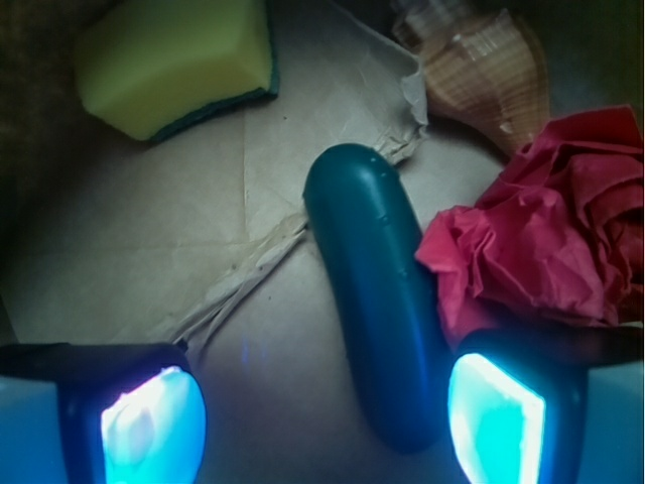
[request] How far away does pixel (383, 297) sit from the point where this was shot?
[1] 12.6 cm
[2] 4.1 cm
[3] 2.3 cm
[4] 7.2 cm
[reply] 4
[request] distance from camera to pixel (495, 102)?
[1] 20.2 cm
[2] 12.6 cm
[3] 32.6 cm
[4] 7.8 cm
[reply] 4
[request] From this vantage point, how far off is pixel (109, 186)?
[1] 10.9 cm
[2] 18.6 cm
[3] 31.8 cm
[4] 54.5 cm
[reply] 1
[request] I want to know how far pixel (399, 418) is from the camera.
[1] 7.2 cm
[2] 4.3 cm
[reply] 1
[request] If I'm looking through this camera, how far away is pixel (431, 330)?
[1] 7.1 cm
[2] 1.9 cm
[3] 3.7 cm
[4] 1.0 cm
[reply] 1
